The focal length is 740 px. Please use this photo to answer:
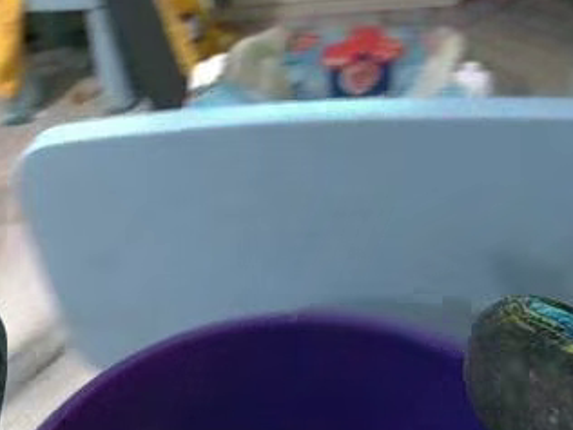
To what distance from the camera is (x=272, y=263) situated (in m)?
0.448

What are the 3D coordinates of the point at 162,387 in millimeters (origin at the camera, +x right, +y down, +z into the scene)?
(-62, 86, 356)

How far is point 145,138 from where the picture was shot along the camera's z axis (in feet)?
1.356

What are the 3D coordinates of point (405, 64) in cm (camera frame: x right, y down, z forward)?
(20.1, -26.0, 133.6)

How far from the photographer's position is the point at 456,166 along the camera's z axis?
0.412m

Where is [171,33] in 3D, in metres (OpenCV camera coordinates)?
(-0.226, -0.350, 1.430)

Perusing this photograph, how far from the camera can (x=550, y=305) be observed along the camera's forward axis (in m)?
0.096

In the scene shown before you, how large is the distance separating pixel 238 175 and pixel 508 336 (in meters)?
0.332

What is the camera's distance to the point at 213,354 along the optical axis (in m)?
0.360

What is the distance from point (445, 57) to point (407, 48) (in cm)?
22.1

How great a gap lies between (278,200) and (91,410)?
0.163 metres

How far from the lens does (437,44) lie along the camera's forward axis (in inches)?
49.83

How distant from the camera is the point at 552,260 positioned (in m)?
0.435

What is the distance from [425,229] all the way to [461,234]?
0.066ft

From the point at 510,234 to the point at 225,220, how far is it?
6.29 inches

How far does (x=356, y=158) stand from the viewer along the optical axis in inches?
16.26

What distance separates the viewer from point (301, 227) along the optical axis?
1.426 feet

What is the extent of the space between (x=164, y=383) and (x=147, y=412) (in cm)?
1.8
